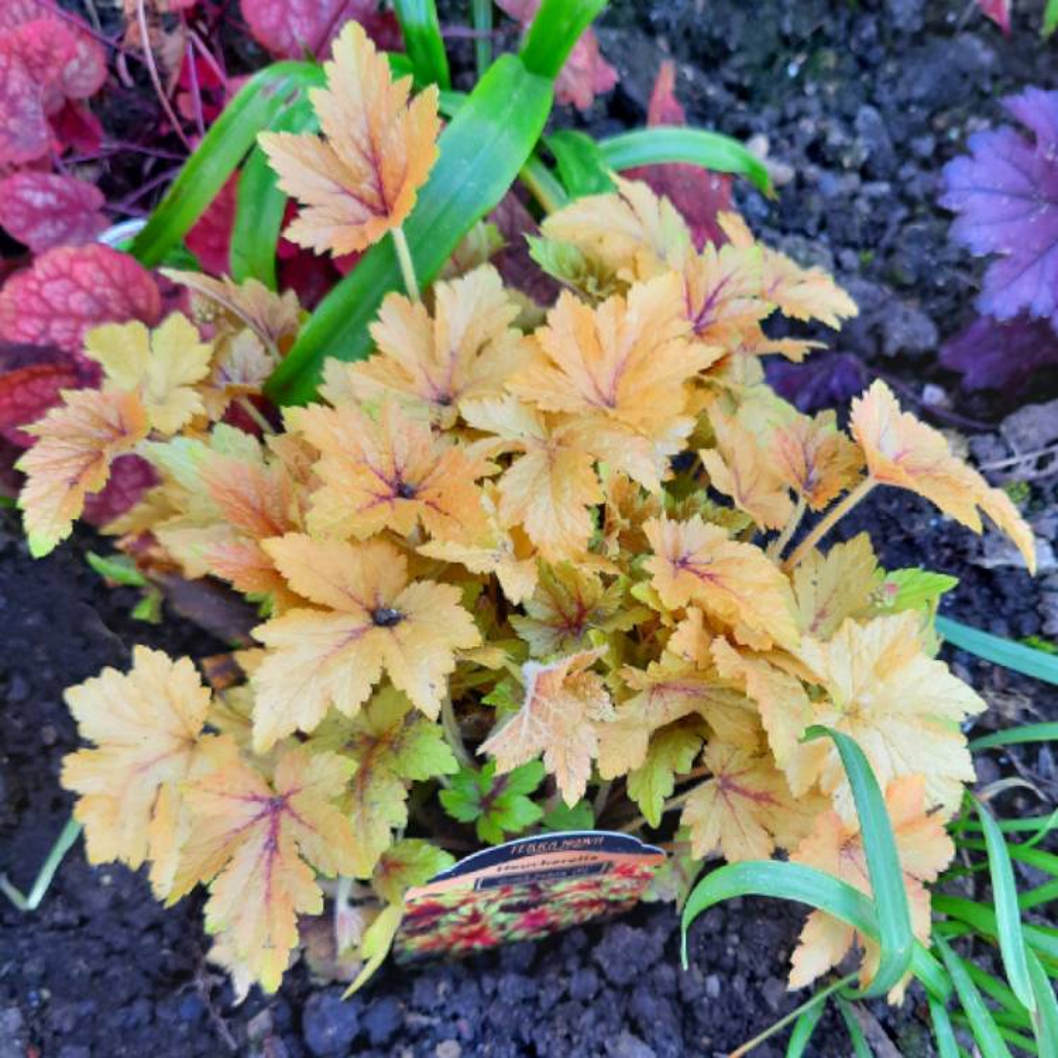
Please tell me the depth of the purple-red heuchera leaf located at column 682, row 177 as seen from the camera. [inches] Leave out the unit.
=> 23.0
Estimate the camera's range to the heucherella plant. [inches] Leave out the unit.
=> 15.8
Work out how far the orange leaf with red veins located at column 267, row 852 is from the camera's viewpoint. [inches] Leave out the unit.
=> 15.9
Find the distance between the plastic plant tag and the camera. [inches] Leave out the unit.
=> 17.8
Work out how far pixel column 507, row 423 is from the camera's viewpoint. [inches] Leave out the unit.
=> 16.1
From where this photo was taken, how far away is pixel column 478, row 130, in inches? Leave out the unit.
=> 20.1
What depth would a depth sensor at the camera report for pixel column 655, row 366, in inches? Leave out the unit.
=> 15.9
I want to know how far pixel column 669, row 683 is from the camera. [inches] Leave out the unit.
=> 16.6
